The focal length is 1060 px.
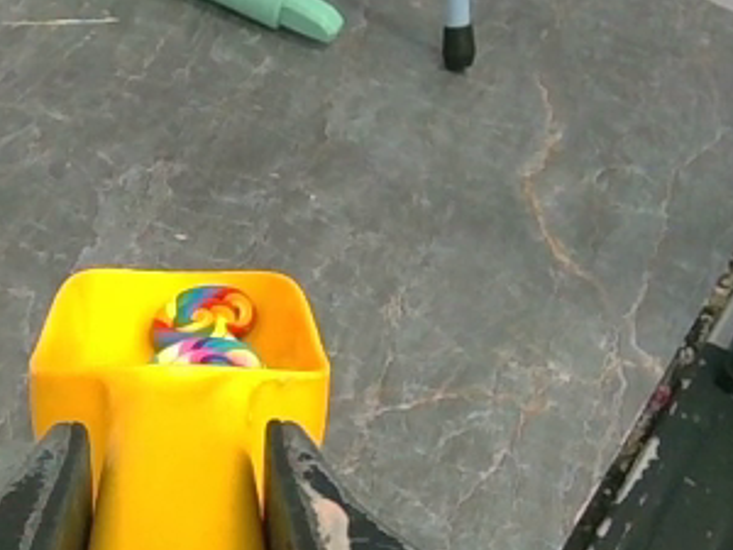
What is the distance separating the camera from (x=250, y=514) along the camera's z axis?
0.462 feet

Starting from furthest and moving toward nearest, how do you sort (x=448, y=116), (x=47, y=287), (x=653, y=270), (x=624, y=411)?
(x=448, y=116) → (x=653, y=270) → (x=624, y=411) → (x=47, y=287)

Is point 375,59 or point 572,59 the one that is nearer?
point 375,59

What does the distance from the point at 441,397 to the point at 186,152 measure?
0.191m

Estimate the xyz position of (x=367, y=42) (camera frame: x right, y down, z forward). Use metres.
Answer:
(-0.002, -0.145, 0.675)

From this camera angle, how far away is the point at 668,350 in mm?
549

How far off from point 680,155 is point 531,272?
16.3 centimetres

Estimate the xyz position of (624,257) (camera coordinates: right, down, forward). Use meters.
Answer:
(0.133, -0.009, 0.589)

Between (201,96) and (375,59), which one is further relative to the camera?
(375,59)

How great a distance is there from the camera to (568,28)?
2.439ft

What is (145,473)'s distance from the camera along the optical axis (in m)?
0.148

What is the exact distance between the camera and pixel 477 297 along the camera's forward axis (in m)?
0.541

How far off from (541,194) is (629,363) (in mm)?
118

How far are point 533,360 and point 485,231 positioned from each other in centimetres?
8.7

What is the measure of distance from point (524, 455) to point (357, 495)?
8.2 cm

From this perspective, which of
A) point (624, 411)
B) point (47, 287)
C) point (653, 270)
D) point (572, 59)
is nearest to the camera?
point (47, 287)

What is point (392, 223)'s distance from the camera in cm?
56.3

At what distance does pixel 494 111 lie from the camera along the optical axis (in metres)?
0.656

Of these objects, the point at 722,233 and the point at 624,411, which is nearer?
the point at 624,411

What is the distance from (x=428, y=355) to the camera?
50.5 centimetres

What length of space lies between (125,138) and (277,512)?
473 millimetres

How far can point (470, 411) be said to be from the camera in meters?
0.489

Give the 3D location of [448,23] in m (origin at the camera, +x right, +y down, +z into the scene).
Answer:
(0.047, -0.153, 0.664)
